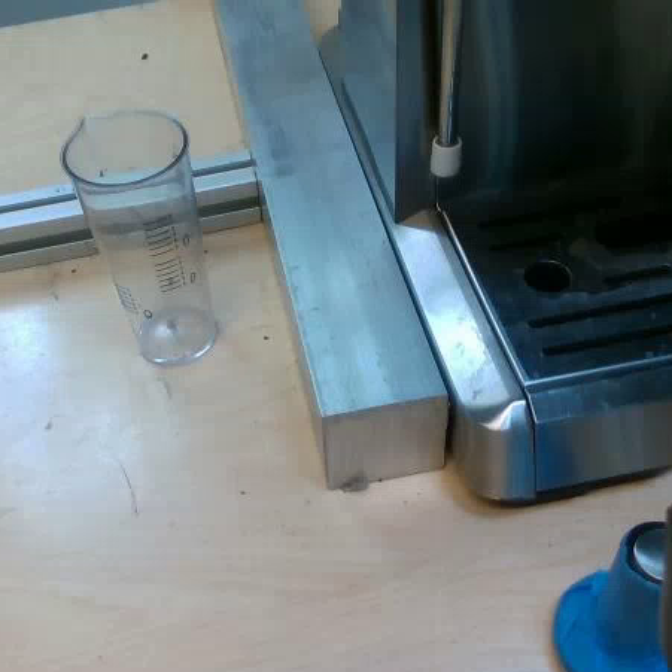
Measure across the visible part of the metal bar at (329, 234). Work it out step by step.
Physical span ≈ 5.2 cm
Endpoints: (274, 247), (381, 222)
Span in pixels = sqrt((381 - 274)^2 + (247 - 222)^2) = 110 px
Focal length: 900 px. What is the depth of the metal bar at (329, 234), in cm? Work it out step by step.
Depth = focal length * physical span / span in pixels = 900 * 5.2 / 110 = 42.5 cm
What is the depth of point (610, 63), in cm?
37.9
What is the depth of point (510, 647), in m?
0.338
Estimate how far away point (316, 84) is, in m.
0.504
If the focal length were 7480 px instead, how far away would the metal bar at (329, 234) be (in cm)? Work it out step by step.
Depth = focal length * physical span / span in pixels = 7480 * 5.2 / 110 = 353.6 cm
